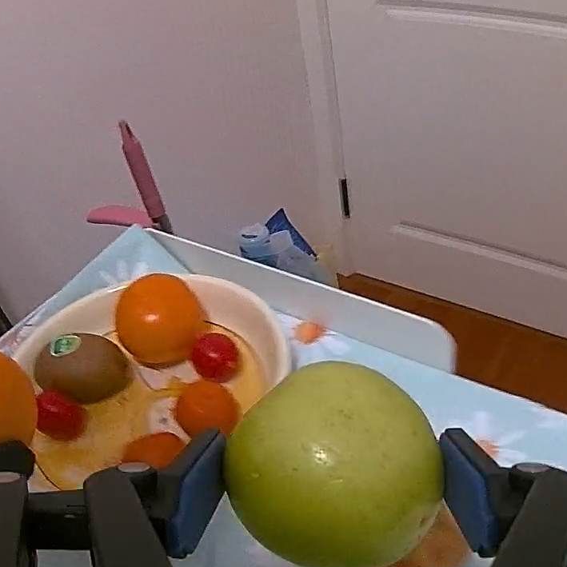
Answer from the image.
Hooking the kiwi at pixel (86,367) and towing it leftward across the picture would take it which way, away from the centre or toward the centre?
A: away from the centre B: toward the centre
A
If a visual-servo error is the kiwi at pixel (86,367)'s pixel position minus the green fruit at pixel (330,465)'s, does the x part of that error point left or right?
A: right B: left
B
Cutting a taut straight cable from the camera to each object, which object, the green fruit at pixel (330,465) or the kiwi at pixel (86,367), gets the longer cable?
A: the green fruit B: the kiwi
B
Compared with panning right, does panning the camera left carry less or more chance of the light blue daisy cloth at pixel (530,433) blocking the middle of the view?
A: more B: less
B
